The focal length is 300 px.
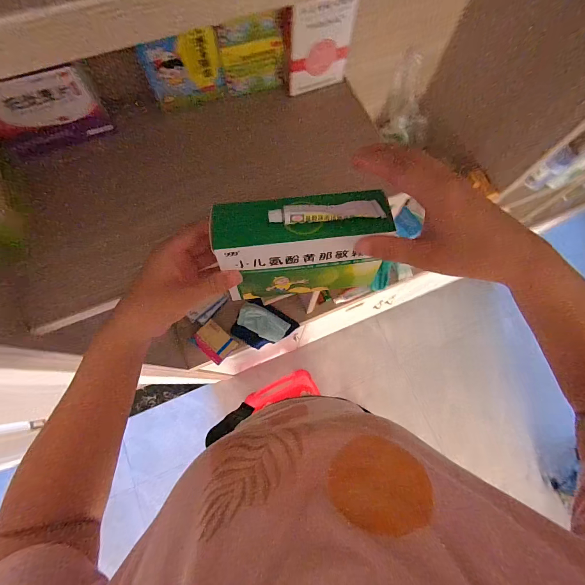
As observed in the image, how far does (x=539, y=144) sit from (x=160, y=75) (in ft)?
1.966

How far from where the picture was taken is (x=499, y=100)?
559 mm

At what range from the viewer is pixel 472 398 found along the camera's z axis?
1771 mm

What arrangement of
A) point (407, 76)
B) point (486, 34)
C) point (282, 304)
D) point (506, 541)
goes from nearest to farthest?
point (506, 541) → point (486, 34) → point (407, 76) → point (282, 304)

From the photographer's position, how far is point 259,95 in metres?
0.459

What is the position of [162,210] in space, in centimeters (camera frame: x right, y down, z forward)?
(-22.2, -14.0, 51.7)

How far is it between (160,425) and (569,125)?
78.66 inches

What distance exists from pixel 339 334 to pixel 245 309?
1.007 meters

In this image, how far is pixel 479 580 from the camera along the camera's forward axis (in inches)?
6.21

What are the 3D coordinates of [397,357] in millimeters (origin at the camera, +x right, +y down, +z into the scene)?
(625, 385, 1814)

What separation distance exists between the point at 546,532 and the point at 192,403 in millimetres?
1823

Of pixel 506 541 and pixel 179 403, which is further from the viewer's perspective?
pixel 179 403

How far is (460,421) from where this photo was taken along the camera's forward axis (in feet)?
5.913

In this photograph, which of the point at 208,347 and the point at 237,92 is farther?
the point at 208,347

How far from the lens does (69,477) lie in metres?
0.271

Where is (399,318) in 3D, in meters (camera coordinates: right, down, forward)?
(0.649, 0.154, 1.836)

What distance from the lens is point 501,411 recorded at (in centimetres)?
170.5

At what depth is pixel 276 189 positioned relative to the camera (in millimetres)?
554

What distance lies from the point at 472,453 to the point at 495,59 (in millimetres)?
2023

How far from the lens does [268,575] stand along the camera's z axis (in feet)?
0.541

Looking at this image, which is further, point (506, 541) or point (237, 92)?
point (237, 92)

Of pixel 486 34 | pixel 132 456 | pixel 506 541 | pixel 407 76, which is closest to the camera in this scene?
pixel 506 541

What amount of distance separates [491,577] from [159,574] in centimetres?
18.0
